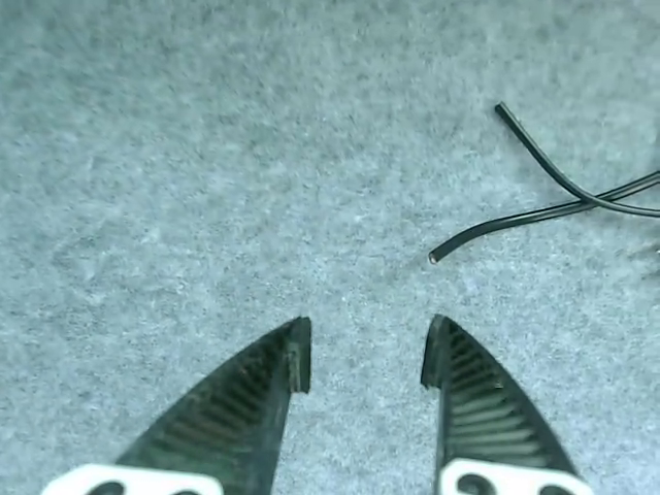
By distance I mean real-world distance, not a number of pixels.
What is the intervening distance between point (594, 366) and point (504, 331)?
51mm

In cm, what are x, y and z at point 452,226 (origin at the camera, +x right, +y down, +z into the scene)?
(5.2, -1.0, 21.6)

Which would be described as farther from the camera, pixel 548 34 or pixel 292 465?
pixel 292 465

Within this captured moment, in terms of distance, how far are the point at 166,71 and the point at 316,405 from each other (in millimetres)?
173

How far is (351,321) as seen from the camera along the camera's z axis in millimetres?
228

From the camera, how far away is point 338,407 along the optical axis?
24.0 centimetres

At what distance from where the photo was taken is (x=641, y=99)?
20.3 centimetres

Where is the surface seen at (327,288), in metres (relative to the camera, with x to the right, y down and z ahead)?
(-0.007, 0.019, 0.223)

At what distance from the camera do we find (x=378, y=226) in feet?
0.709

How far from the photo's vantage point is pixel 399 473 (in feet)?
0.820

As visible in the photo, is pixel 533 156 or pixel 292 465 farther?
pixel 292 465

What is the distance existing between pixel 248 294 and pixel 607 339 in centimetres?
18.0

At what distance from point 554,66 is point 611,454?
0.202m

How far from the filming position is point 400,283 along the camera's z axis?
8.78 inches

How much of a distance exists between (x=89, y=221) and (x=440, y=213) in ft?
0.530

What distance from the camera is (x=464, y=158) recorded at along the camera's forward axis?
0.209 m

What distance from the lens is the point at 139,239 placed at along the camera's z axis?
0.216 metres

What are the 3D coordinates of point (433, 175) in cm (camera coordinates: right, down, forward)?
(4.2, -3.3, 21.0)

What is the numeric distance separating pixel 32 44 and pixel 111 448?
197 mm

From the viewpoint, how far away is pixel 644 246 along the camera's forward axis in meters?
0.221
